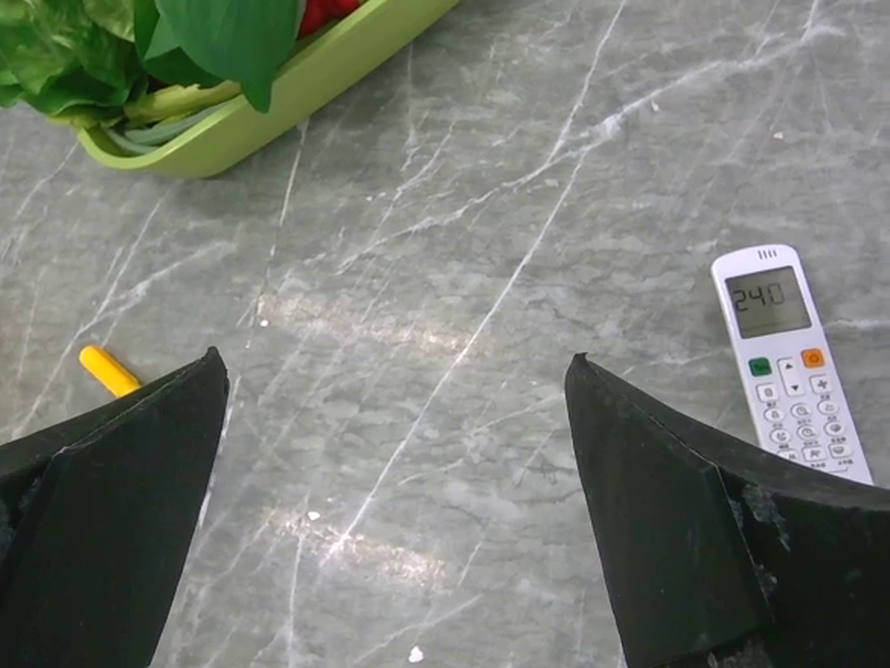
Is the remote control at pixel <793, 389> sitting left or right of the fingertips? right
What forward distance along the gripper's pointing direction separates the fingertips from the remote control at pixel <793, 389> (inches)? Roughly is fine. around 3 inches
